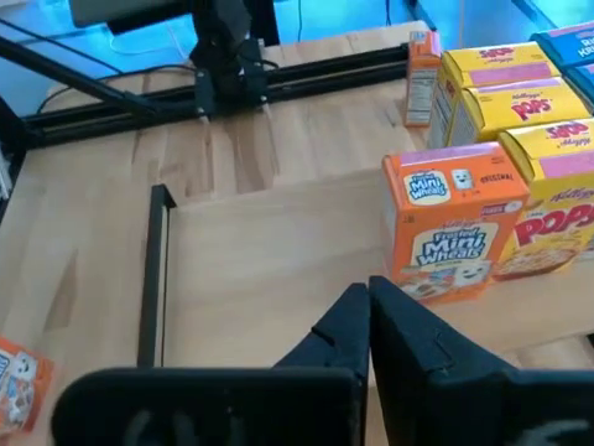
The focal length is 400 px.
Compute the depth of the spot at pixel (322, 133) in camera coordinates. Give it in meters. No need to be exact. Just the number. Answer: 0.65
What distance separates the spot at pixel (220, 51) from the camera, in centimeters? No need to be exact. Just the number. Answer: 63
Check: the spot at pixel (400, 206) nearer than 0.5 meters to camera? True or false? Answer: True.
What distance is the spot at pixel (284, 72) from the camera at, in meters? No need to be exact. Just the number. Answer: 0.73
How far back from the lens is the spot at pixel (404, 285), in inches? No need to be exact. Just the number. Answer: 11
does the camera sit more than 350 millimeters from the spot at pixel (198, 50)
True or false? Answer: True.
